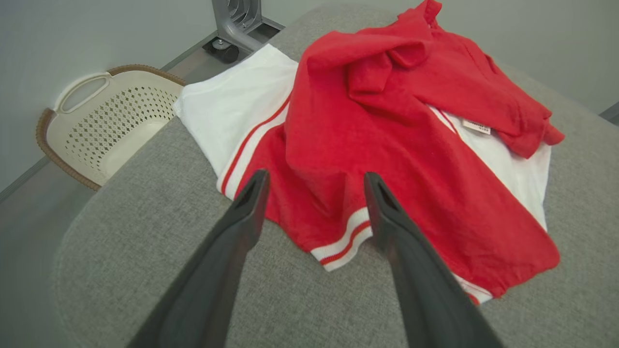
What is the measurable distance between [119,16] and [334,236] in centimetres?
51.2

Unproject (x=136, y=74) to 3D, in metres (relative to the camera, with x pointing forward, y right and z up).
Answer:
(0.436, -0.326, 0.177)

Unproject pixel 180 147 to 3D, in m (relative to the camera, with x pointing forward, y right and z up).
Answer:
(0.165, -0.090, 0.014)

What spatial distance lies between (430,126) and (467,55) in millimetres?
114

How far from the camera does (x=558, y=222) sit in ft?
0.545

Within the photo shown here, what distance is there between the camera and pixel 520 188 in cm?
17.0

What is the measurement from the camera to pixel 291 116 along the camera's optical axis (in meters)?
0.140

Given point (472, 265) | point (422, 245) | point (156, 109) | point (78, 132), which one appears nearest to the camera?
point (422, 245)

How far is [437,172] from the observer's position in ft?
0.494

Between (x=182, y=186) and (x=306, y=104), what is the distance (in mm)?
96

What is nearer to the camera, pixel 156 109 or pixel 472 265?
pixel 472 265

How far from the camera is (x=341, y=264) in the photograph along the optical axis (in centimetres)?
12.1

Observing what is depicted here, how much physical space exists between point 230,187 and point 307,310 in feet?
0.268

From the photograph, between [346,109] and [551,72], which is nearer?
[346,109]

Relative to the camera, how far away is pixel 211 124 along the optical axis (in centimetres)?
17.3

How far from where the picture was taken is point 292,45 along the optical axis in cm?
22.2

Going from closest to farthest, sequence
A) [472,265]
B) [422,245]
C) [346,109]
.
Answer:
[422,245] → [472,265] → [346,109]

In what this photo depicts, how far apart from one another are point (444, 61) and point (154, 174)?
244 mm

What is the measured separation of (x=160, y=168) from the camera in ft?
0.519

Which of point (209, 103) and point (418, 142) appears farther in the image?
point (209, 103)

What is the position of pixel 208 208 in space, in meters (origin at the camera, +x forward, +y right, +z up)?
(0.145, -0.062, -0.026)

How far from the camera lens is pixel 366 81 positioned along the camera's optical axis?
171mm

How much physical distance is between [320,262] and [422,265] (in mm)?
70
